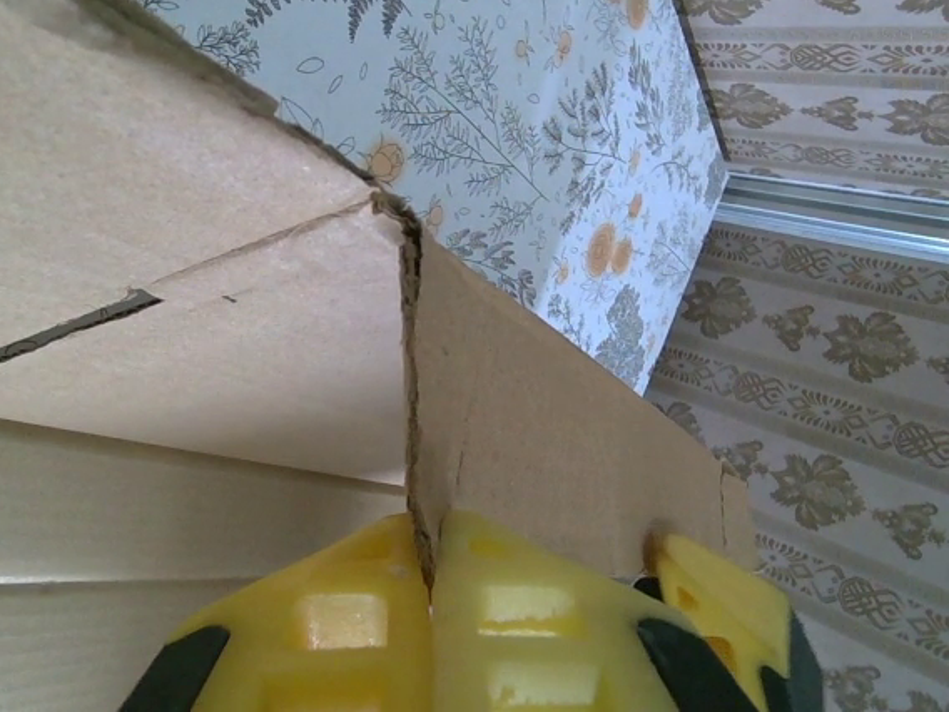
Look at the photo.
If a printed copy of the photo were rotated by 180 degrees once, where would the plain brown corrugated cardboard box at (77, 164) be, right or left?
right

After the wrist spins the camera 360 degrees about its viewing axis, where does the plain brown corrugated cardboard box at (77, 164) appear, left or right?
left

